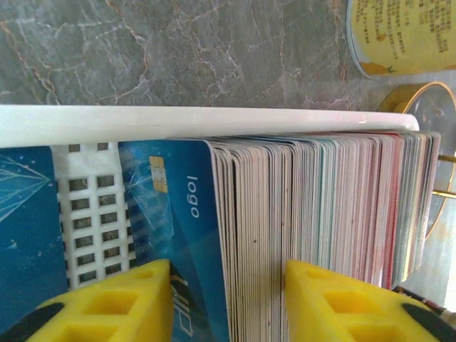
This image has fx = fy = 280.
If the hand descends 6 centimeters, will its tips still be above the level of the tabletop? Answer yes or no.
no

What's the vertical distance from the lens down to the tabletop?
11.5 centimeters

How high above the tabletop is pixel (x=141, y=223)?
2.6 centimeters

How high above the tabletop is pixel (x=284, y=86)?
0.0 centimeters

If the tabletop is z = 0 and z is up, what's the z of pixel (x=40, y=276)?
2.0 centimeters

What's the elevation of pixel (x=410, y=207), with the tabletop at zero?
5.7 centimeters

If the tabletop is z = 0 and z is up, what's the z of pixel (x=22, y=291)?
2.0 centimeters

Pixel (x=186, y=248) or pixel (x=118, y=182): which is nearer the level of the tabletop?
pixel (x=118, y=182)

